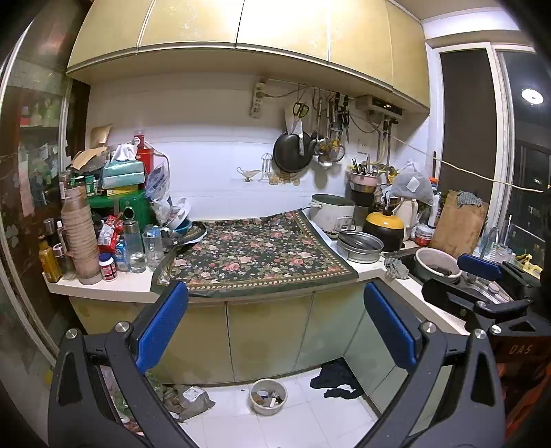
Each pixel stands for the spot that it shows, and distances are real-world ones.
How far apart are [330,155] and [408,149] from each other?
61.7 cm

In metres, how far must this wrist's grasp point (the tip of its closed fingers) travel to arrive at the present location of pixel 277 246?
0.818

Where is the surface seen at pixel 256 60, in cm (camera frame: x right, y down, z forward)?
(-8.4, -66.9, 68.5)

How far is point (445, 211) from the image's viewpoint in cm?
91.2

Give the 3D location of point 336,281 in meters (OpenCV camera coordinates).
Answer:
(0.219, 0.218, 0.727)

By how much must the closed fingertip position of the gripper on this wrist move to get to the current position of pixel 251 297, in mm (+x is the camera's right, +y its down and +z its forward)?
(-80, 208, 512)

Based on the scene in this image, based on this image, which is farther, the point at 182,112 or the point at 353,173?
the point at 353,173

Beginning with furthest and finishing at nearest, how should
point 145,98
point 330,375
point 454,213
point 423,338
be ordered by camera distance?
1. point 330,375
2. point 454,213
3. point 145,98
4. point 423,338

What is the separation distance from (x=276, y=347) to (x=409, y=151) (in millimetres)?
1415

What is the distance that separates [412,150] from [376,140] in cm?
26.6

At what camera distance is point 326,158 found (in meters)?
1.095

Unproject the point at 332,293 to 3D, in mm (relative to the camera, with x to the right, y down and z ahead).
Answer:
(221, 283, 778)

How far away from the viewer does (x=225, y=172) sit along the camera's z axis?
1032 millimetres

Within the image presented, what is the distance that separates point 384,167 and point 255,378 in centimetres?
149.2

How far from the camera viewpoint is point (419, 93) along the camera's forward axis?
0.846 meters

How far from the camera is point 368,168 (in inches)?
45.56

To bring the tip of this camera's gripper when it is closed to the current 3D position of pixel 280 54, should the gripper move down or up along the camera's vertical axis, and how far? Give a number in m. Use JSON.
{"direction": "up", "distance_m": 0.678}

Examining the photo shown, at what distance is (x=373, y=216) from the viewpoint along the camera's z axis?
103.0cm

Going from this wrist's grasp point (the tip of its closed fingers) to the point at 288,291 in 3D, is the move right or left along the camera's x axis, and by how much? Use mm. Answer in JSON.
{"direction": "right", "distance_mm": 39}

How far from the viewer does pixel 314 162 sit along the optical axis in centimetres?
115.6

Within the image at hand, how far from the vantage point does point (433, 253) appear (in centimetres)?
84.6

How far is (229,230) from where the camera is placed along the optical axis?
1063 millimetres

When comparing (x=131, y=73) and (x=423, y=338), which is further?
(x=131, y=73)

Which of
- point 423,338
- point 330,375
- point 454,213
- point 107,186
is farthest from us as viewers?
point 330,375

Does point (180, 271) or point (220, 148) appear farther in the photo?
point (220, 148)

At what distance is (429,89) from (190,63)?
1.349 metres

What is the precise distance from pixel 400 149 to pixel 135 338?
159.1 cm
